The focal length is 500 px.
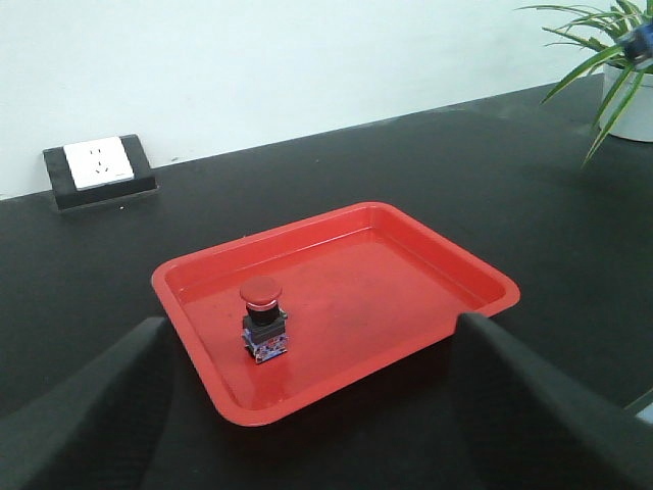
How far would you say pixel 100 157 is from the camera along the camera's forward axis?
80.9cm

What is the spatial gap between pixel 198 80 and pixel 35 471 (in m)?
0.884

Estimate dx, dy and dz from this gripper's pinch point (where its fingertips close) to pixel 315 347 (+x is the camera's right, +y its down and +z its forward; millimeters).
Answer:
(-1, 94, 376)

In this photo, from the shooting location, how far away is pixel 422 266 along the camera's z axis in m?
0.616

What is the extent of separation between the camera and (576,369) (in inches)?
18.59

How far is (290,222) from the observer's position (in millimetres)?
728

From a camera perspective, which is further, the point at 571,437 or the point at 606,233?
the point at 606,233

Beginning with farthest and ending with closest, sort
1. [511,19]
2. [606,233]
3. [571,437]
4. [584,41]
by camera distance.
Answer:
1. [511,19]
2. [584,41]
3. [606,233]
4. [571,437]

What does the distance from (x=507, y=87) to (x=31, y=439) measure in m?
1.386

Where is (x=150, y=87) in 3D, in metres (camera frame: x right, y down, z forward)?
(-0.279, -0.226, 0.848)

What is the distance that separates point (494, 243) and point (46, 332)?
21.29 inches

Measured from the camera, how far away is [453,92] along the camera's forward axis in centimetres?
121.2

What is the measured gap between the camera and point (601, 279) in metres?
0.592

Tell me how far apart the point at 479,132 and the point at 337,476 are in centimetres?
82.6

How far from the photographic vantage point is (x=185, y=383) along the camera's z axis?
0.462 m

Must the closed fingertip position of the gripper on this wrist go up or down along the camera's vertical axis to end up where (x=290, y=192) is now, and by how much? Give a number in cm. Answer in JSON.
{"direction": "up", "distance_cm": 7.8}

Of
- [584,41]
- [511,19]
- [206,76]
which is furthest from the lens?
[511,19]

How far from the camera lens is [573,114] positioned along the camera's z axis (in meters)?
1.118

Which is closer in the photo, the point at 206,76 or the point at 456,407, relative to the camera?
the point at 456,407

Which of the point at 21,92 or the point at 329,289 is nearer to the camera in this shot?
the point at 329,289

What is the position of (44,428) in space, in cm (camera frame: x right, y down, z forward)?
(-3.9, 3.0, 7.3)

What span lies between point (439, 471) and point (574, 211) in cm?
49.5

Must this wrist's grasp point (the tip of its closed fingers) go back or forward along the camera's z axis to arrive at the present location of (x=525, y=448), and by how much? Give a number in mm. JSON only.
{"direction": "back", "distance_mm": 36}

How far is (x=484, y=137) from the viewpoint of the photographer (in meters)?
1.019

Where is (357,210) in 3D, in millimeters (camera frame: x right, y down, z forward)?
(56, -15, 688)

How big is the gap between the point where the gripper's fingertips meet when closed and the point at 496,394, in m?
0.042

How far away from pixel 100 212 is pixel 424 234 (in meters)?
0.481
